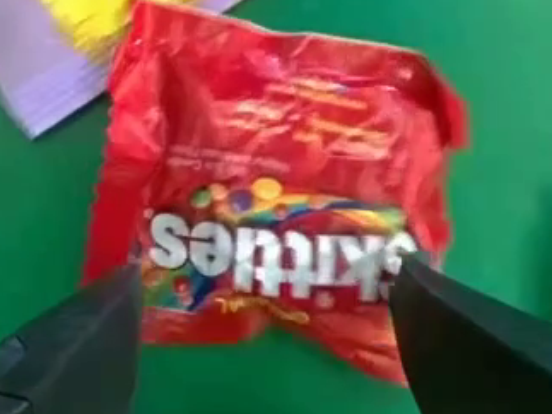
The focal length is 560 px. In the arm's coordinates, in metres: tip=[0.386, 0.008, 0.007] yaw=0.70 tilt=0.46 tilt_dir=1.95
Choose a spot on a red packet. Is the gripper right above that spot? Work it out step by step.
Red packet: at (279, 207)
Where the gripper would land: (274, 287)
Offset right in the picture: about 0.001 m
Offset up in the picture: about 0.016 m
Picture right, in the arm's axes = (cos(yaw), sin(yaw)) = (cos(0.70), sin(0.70)) = (0.765, 0.644)
Picture up, in the arm's axes = (-sin(yaw), cos(yaw)) = (-0.644, 0.765)
Move = offset right * picture right + offset up * picture up = 0.001 * (0.765, 0.644) + 0.016 * (-0.644, 0.765) = (-0.010, 0.013) m
New position = tip + move = (0.386, 0.008) + (-0.010, 0.013) = (0.376, 0.021) m
Length of the move = sqrt((-0.010)^2 + 0.013^2) = 0.016 m
Lined up (within 0.02 m)? 0.016 < 0.02, so yes
